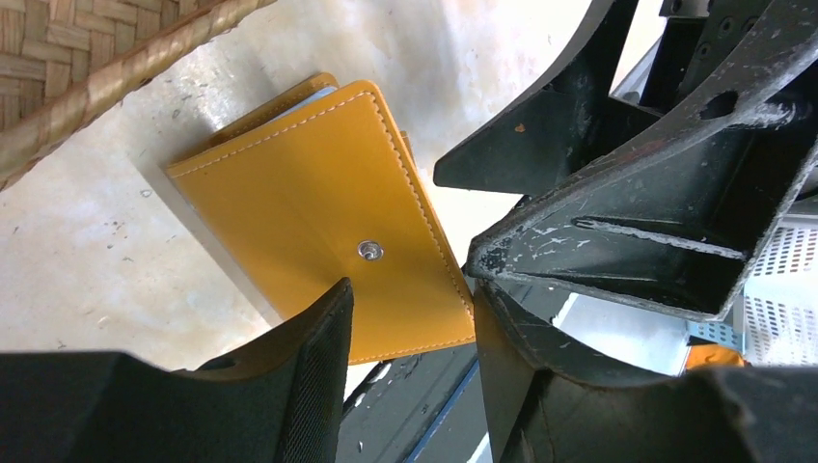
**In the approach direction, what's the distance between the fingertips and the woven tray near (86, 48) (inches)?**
About 1.5 inches.

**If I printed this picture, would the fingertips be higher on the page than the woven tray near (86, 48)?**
No.

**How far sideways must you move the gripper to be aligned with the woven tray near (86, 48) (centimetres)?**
From here, 9.7 centimetres left.

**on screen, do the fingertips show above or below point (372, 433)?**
In the image, the fingertips are above point (372, 433).

